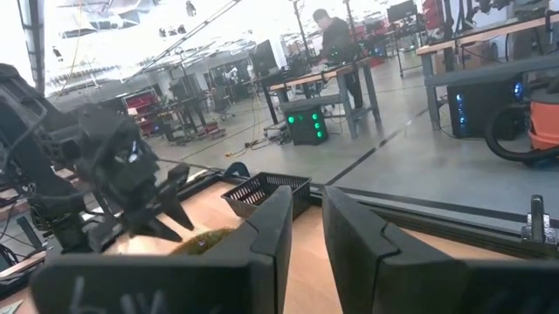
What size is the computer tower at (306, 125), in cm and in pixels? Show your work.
Physical size ≈ 56.1 cm
Edge pixels: (300, 105), (312, 144)
Size in the image = √((312 − 300)² + (144 − 105)²) = 41 px
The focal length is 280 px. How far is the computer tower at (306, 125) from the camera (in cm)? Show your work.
Distance from the camera = focal length × physical size ÷ size in the image = 280 × 56.1 ÷ 41 = 383.1 cm
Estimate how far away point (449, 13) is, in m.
3.01
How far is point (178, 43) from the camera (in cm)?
467.1
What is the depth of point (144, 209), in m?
0.42
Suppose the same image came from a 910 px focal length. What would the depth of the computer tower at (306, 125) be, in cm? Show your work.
Distance from the camera = focal length × physical size ÷ size in the image = 910 × 56.1 ÷ 41 = 1245.1 cm
